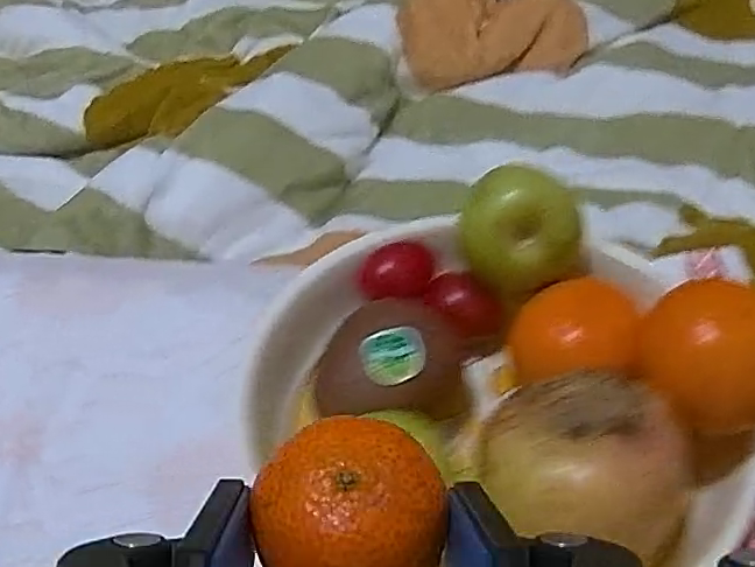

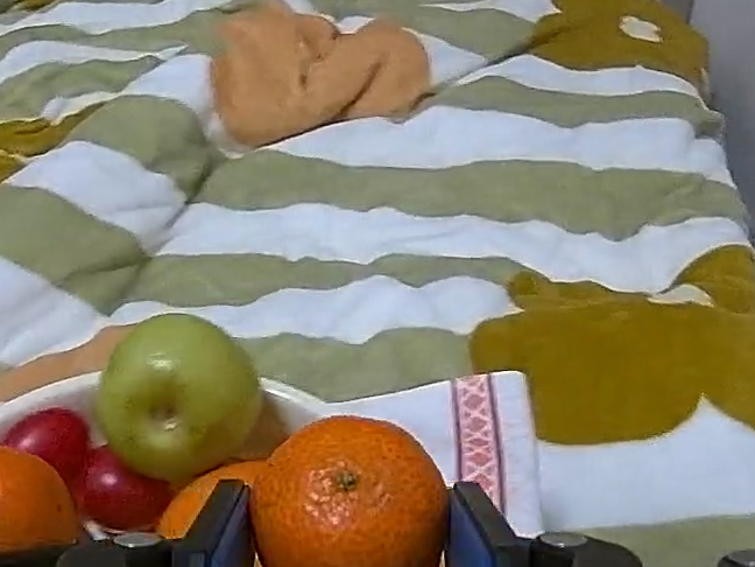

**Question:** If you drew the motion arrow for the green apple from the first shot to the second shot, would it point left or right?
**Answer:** left

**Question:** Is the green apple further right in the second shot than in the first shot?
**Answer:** no

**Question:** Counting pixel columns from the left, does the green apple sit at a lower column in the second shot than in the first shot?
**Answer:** yes

